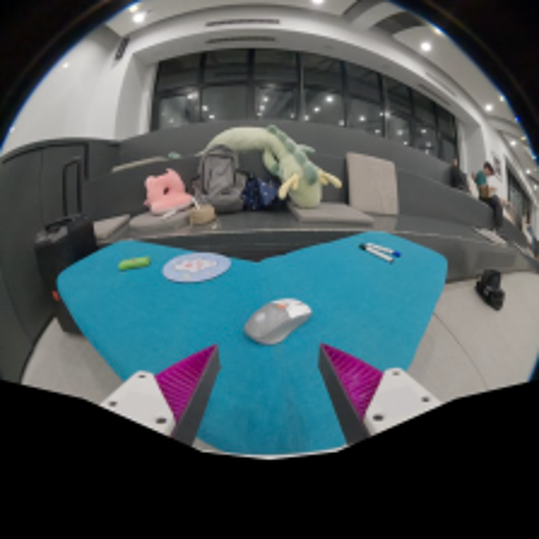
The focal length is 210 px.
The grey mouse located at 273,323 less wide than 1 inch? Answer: no
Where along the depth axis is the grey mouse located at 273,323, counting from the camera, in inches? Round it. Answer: About 13 inches from the camera.
